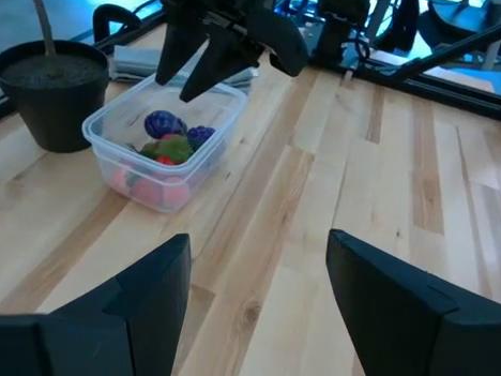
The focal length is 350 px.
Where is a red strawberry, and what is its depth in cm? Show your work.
Position in the image: (147, 190)
Edges: (133, 184), (162, 198)
Span in the image = sqrt((162 - 133)**2 + (198 - 184)**2) = 32 px
Physical span ~ 3.3 cm
Depth = focal length * physical span / span in the image = 350 * 3.3 / 32 = 36.1 cm
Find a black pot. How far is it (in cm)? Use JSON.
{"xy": [54, 108], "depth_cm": 37.2}
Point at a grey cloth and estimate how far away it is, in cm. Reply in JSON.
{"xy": [134, 61], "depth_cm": 56.4}
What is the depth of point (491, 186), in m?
0.502
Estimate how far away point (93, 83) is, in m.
0.379
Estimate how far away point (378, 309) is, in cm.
7.6
